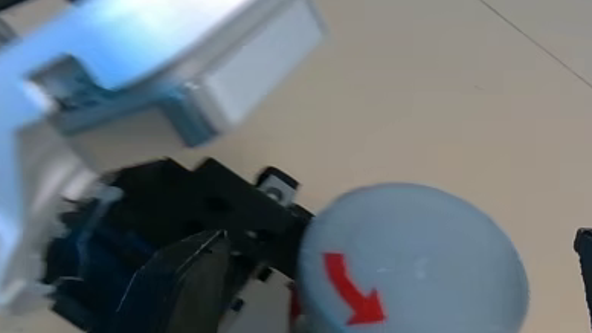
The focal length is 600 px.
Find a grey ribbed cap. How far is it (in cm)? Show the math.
Location: (411, 278)
Edges: (298, 271), (526, 300)
Size in pixels = √((526 - 298)² + (300 - 271)²) = 230 px
True size ≈ 5.1 cm
Distance = focal length × true size / size in pixels = 600 × 5.1 / 230 = 13.3 cm
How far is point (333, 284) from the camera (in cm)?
13.1
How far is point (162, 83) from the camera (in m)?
0.106
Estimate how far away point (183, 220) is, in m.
0.162
